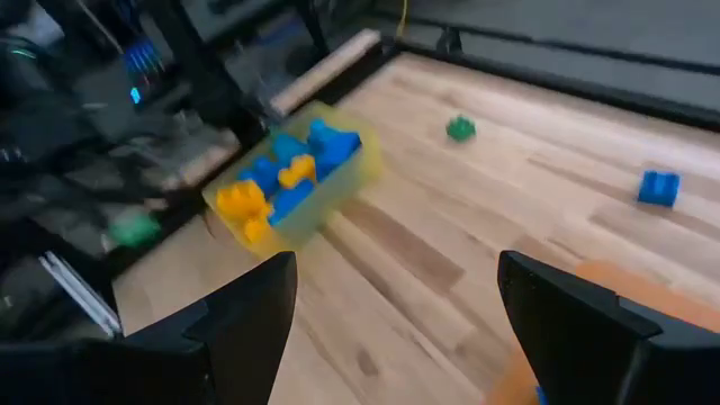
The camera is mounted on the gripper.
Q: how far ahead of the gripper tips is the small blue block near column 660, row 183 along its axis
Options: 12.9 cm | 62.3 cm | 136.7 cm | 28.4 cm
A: 28.4 cm
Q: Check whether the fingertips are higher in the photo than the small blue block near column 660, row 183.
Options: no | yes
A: no
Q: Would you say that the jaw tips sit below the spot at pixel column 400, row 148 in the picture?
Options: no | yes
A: yes
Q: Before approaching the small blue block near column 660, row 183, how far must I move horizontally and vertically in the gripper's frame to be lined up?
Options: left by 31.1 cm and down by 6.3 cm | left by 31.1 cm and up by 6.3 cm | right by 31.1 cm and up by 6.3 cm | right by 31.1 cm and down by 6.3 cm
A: right by 31.1 cm and down by 6.3 cm
